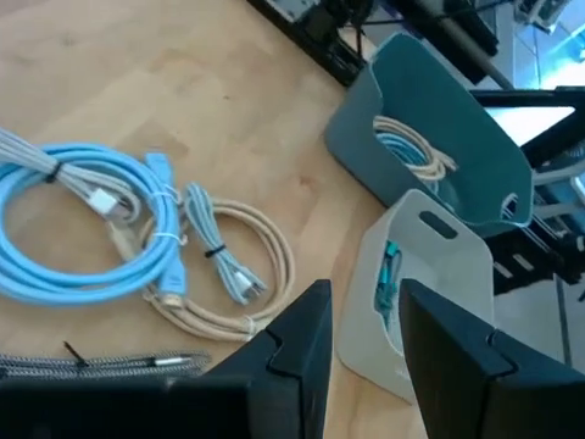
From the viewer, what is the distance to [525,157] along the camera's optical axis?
0.530 metres

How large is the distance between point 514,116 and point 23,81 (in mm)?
579

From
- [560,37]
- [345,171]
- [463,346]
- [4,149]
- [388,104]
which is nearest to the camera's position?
[463,346]

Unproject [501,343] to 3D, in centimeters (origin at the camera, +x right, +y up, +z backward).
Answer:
(3.6, -2.2, -6.5)

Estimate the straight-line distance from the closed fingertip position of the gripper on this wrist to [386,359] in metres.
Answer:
0.248

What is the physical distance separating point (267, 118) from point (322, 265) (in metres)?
0.190

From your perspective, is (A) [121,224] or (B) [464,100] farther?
(B) [464,100]

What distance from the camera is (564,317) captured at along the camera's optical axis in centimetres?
229.7

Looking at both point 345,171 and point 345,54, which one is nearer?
point 345,171

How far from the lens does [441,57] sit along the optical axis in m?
0.858

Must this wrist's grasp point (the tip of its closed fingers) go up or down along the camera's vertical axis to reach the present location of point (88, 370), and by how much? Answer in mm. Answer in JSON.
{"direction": "down", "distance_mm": 78}

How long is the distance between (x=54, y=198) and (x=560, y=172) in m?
2.247

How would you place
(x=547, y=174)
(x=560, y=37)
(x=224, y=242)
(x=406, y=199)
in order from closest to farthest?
1. (x=224, y=242)
2. (x=406, y=199)
3. (x=547, y=174)
4. (x=560, y=37)

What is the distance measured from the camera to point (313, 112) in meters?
0.534

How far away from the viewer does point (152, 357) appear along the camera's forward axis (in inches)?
11.31

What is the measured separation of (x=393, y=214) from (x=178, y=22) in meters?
0.336

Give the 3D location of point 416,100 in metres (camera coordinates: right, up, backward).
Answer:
(0.182, 0.175, -0.566)

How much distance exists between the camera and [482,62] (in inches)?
32.13

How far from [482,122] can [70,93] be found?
19.73 inches

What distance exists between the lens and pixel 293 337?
71mm

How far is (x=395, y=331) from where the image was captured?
0.425m

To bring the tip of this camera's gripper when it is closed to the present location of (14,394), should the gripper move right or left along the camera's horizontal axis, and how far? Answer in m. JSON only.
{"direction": "left", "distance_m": 0.045}

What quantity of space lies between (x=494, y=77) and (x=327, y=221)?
62.8cm

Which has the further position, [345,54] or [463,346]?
[345,54]

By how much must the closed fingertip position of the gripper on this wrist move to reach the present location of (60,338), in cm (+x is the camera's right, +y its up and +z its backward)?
(-17.4, -5.9, -16.6)

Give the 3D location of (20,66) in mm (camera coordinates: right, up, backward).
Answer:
(-228, 129, -351)

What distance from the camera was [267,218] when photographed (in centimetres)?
38.2
